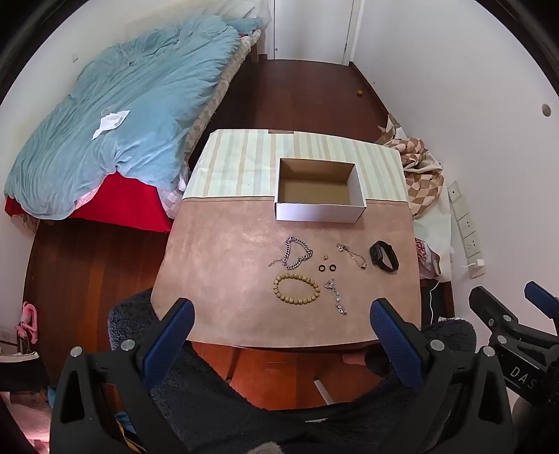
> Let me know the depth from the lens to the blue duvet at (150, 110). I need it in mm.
426
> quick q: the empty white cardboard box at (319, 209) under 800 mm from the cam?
Yes.
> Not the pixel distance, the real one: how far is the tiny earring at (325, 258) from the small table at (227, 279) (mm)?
199
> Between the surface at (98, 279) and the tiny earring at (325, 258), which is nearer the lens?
tiny earring at (325, 258)
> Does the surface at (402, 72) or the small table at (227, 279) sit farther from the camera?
surface at (402, 72)
